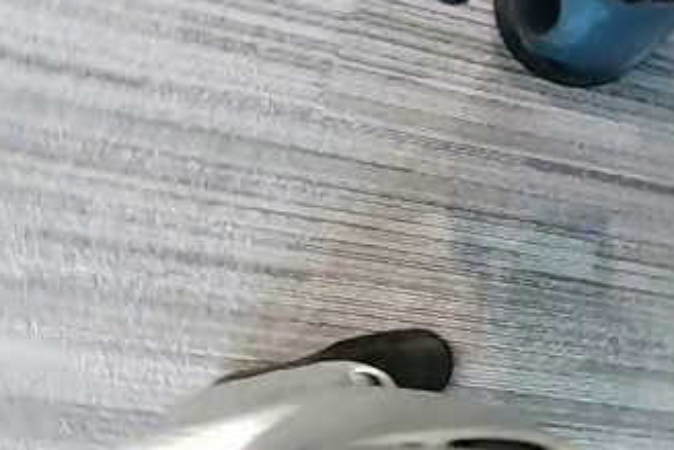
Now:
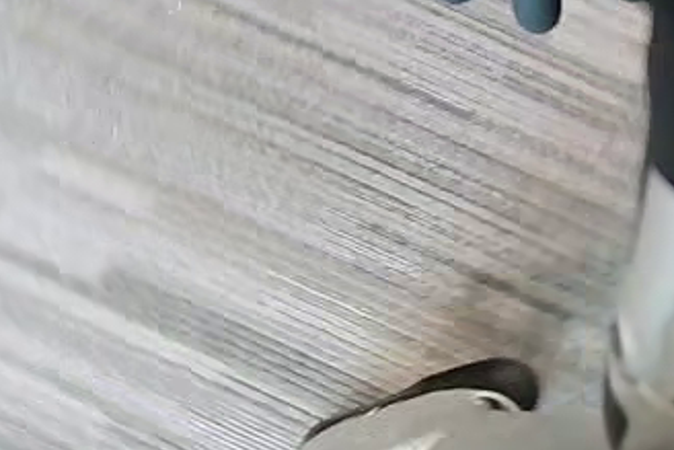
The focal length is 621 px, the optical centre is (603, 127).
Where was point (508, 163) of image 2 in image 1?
[205, 129]
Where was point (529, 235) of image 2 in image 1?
[245, 202]
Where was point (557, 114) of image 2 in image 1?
[256, 63]
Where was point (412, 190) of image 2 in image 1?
[87, 184]
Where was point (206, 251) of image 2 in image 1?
out of view
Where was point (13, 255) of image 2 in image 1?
out of view
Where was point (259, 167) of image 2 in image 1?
out of view
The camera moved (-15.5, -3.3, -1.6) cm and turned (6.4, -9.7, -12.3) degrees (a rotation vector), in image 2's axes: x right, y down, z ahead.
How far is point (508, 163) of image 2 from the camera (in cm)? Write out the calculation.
In image 1: (205, 129)
Lens distortion: small
Corrected for the turn = (205, 129) rotated by (-6.4, 9.7, 12.3) degrees = (340, 128)
Shift in x = 340 - 508 = -168 px
Pixels from centre = 340 - 603 = -263 px
Depth = (focal length · move right - pixels from centre · move ahead) / shift = (621 · (-15.5) - (-263) · (-1.6)) / (-168) = (-9625.5 - 420.8) / (-168) = -10046.3 / (-168) = 59.8 cm
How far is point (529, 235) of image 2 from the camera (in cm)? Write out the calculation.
In image 1: (245, 202)
Lens distortion: small
Corrected for the turn = (245, 202) rotated by (-6.4, 9.7, 12.3) degrees = (356, 202)
Shift in x = 356 - 529 = -173 px
Pixels from centre = 356 - 603 = -247 px
Depth = (focal length · move right - pixels from centre · move ahead) / shift = (621 · (-15.5) - (-247) · (-1.6)) / (-173) = (-9625.5 - 395.2) / (-173) = -10020.7 / (-173) = 57.9 cm
